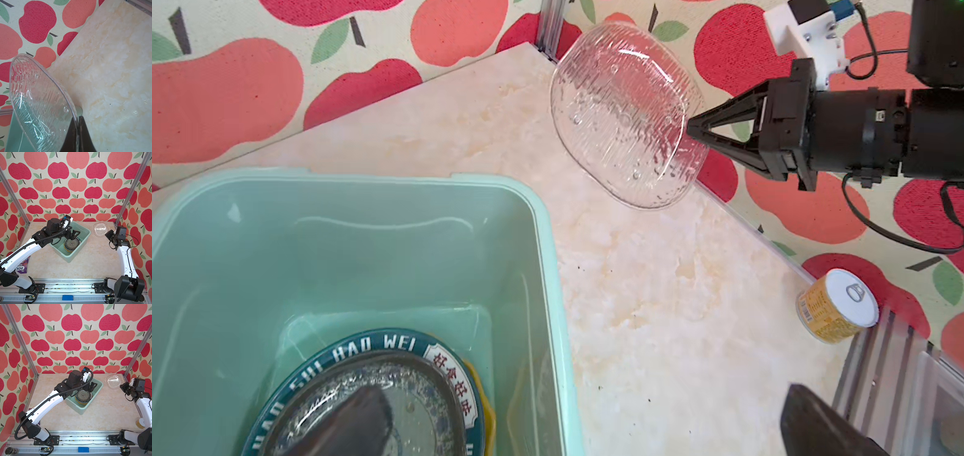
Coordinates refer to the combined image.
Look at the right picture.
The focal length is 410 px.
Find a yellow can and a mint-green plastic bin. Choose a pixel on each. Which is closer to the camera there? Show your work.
Yellow can: pixel (837, 306), depth ≈ 52.5 cm
Mint-green plastic bin: pixel (195, 254), depth ≈ 27.3 cm
Compare the depths: 27.3 < 52.5
Closer: mint-green plastic bin
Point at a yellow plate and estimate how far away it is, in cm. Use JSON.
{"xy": [491, 419], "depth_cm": 37.9}
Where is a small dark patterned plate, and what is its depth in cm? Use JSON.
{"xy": [418, 419], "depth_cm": 36.0}
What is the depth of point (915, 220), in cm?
55.1
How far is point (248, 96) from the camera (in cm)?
48.6
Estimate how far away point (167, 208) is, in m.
0.260
